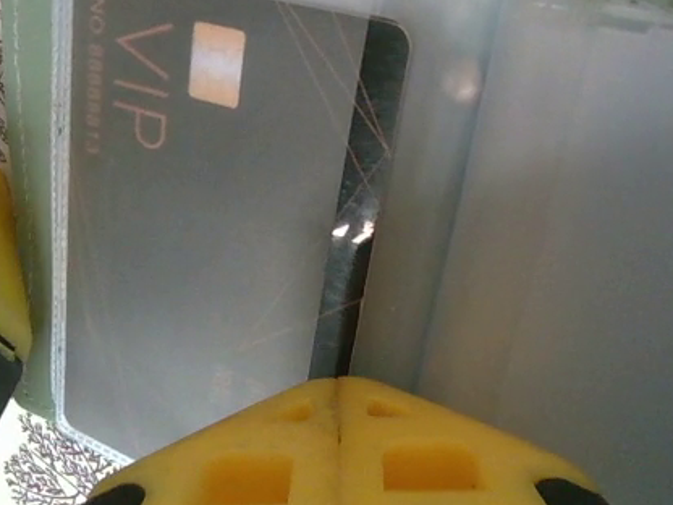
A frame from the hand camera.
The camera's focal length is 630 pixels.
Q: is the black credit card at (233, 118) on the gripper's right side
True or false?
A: false
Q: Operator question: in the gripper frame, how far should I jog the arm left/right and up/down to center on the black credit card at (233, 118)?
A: 15 mm left, then 40 mm up
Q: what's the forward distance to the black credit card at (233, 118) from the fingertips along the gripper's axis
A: approx. 14 mm
